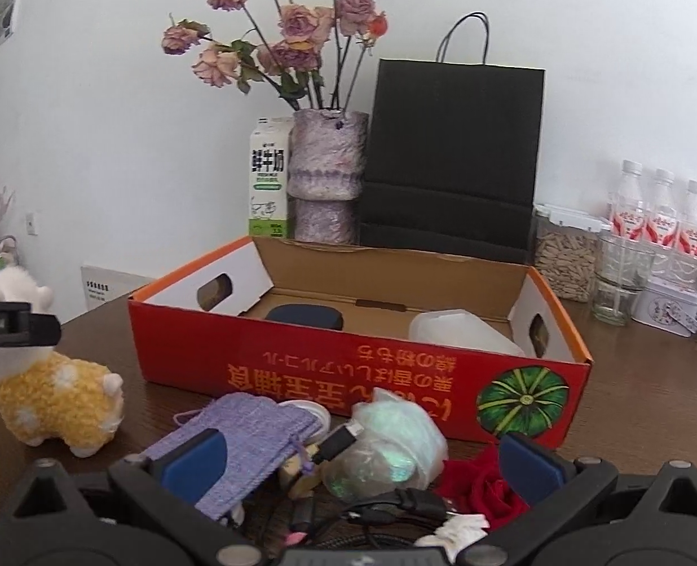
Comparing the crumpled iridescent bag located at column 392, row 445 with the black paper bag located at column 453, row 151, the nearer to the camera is the crumpled iridescent bag.
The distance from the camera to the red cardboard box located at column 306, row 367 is 10.6 in.
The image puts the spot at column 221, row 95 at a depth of 32.0 in.
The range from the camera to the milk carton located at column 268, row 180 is 28.0 in.
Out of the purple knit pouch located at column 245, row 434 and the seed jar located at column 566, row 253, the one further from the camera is the seed jar.
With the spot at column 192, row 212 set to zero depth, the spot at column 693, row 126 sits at -17.5 in.
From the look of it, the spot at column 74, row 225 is 44.8 in from the camera.
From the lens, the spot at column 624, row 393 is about 12.6 in away.
